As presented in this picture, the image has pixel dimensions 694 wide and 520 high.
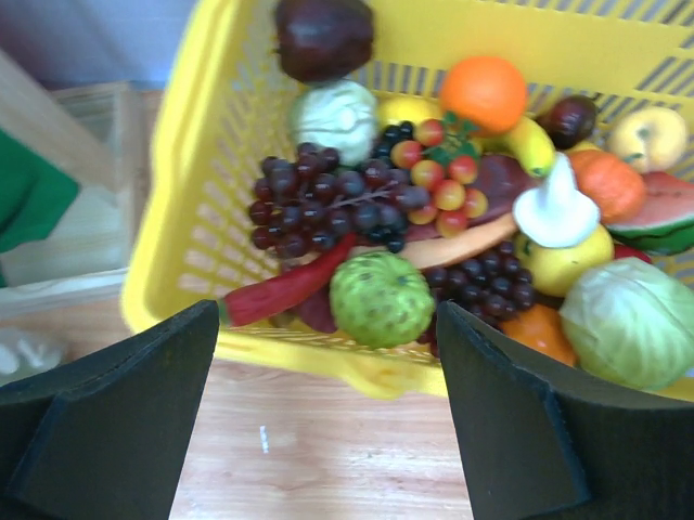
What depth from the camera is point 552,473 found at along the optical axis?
6.9cm

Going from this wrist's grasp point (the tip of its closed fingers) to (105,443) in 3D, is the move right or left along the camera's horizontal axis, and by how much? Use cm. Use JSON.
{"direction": "left", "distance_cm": 3.9}

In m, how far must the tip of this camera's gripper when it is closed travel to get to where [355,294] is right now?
0.153

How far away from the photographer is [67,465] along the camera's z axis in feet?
0.227

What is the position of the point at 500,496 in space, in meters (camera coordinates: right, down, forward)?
(0.034, 0.052, 0.091)

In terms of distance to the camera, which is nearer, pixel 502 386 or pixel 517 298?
pixel 502 386

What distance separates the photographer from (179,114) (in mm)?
248

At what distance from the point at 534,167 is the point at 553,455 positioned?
0.316 metres

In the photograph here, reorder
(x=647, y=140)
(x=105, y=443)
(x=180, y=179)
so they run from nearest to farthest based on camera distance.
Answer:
(x=105, y=443) < (x=180, y=179) < (x=647, y=140)

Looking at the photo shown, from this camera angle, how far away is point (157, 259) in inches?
9.09

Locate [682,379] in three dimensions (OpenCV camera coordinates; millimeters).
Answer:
(257, 93, 317)

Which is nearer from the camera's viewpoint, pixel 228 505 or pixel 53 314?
pixel 228 505

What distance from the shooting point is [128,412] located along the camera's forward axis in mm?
88

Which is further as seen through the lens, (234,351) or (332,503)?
(332,503)

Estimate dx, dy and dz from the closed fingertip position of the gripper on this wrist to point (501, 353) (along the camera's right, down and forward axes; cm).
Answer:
(4.3, 0.3, -5.3)

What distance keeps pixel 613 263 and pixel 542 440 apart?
315 millimetres

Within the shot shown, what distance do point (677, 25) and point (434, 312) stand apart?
0.966 ft

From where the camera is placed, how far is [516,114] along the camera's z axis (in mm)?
371

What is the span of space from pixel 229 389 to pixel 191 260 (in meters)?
0.222

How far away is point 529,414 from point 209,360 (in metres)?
0.103

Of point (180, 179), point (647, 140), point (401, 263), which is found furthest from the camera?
point (647, 140)

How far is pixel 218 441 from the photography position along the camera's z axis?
426 mm

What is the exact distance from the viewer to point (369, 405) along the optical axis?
43.5cm

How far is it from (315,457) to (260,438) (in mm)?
58

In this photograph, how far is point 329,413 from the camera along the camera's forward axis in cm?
43.3

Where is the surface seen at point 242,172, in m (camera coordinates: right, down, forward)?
(-0.079, -0.065, 0.327)

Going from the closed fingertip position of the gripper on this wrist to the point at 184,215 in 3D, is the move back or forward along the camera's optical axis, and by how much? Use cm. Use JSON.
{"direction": "forward", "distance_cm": 10.1}
